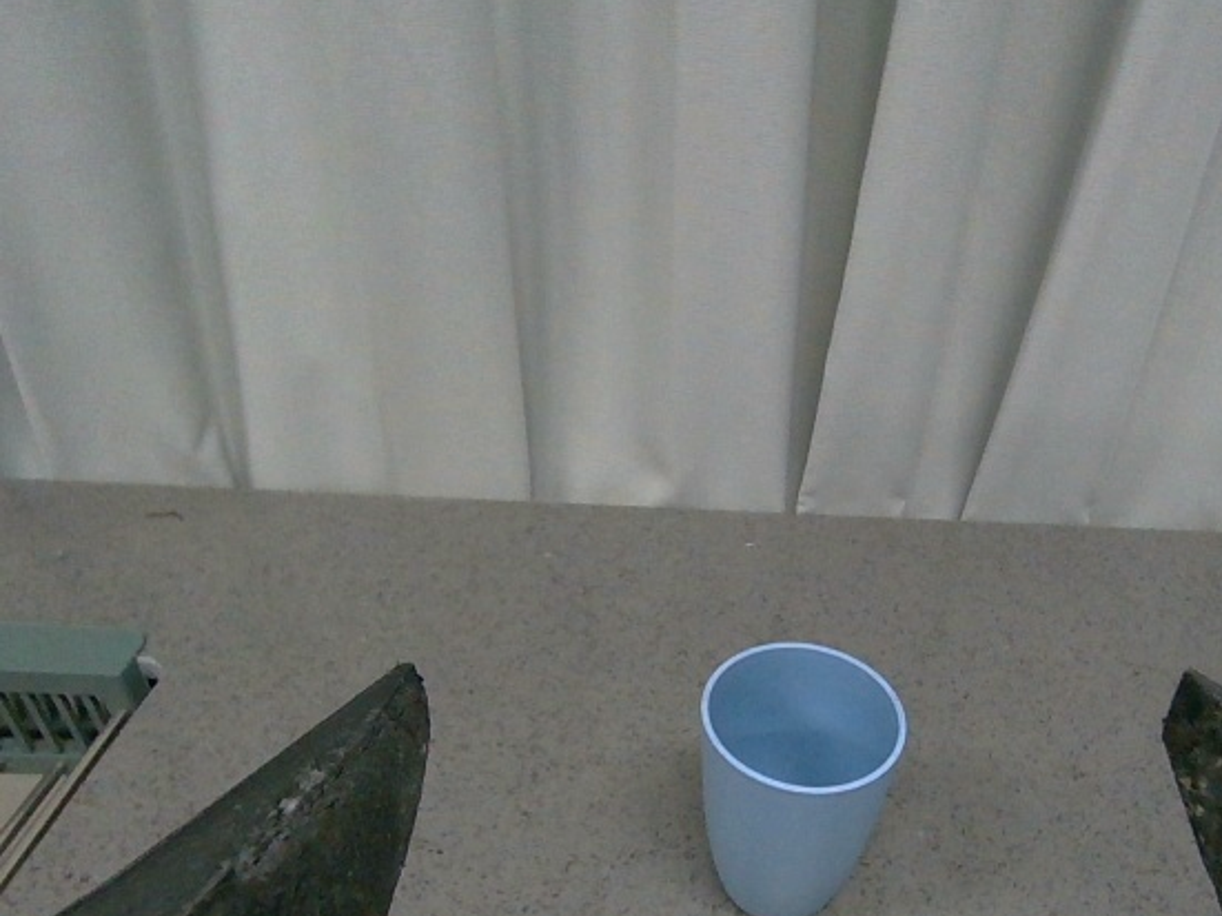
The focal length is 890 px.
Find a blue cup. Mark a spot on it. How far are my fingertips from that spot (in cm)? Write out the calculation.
Where the fingertips would meet: pixel (798, 697), depth ≈ 10.2 cm
Blue cup: pixel (801, 721), depth ≈ 39.1 cm
Forward = object depth - fingertip depth = 39.1 - 10.2 = 28.9 cm
Right of the fingertips ≈ 3.1 cm
Down from the fingertips ≈ 6.3 cm
Distance = √(forward² + right² + down²) = √(28.9² + 3.1² + 6.3²) = 29.7 cm
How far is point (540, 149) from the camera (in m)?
0.535
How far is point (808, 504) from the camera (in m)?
0.662
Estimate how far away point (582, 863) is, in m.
0.398
